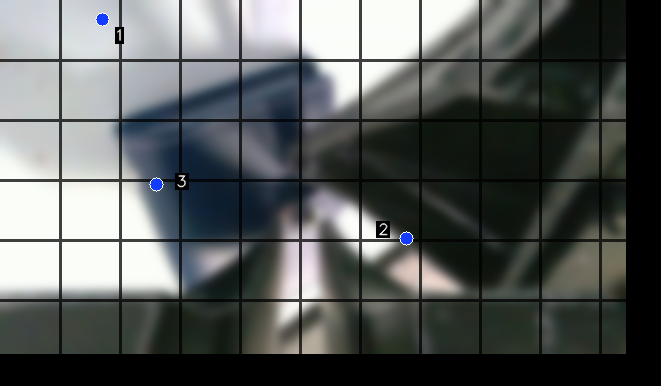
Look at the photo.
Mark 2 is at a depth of 11.2 cm.
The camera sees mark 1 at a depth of 9.3 cm.
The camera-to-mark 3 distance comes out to 10.9 cm.
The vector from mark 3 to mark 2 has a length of 7.8 cm.
